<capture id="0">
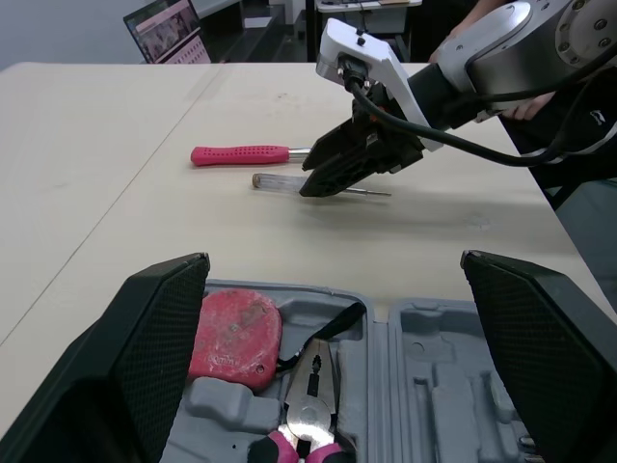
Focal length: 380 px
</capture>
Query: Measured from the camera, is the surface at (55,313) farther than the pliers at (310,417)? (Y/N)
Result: Y
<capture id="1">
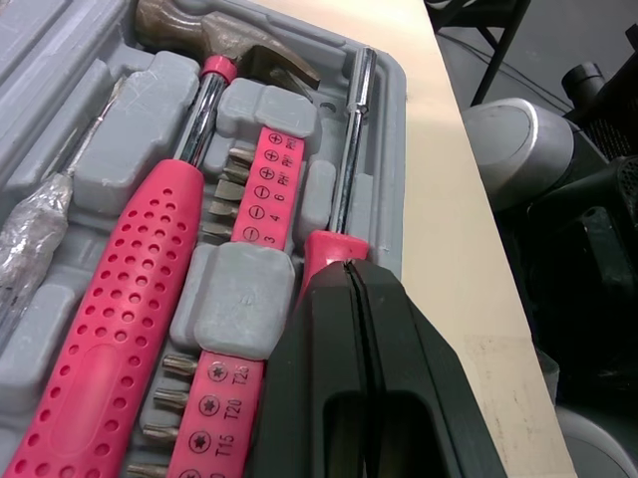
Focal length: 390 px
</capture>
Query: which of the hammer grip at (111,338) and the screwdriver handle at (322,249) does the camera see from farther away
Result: the screwdriver handle
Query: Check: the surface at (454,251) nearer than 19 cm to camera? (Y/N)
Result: Y
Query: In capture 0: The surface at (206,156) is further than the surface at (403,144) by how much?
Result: approx. 12.4 cm
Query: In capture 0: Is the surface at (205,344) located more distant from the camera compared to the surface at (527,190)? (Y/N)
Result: N
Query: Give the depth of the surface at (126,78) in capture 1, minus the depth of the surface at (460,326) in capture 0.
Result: -9.4 cm
